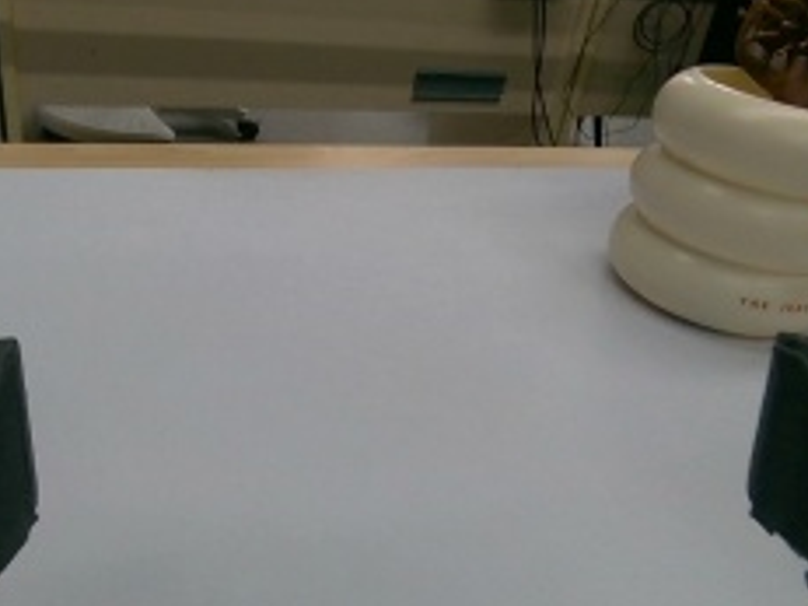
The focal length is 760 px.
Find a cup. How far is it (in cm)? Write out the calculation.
Location: (760, 197)
Endpoints: (720, 332), (791, 105)
Size in the image = √((791 - 720)² + (332 - 105)²) = 238 px
Physical size ≈ 9.6 cm
Depth = focal length · physical size / size in the image = 760 · 9.6 / 238 = 30.7 cm
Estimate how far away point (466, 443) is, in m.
0.254
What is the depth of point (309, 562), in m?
0.204
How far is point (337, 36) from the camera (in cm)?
147.5
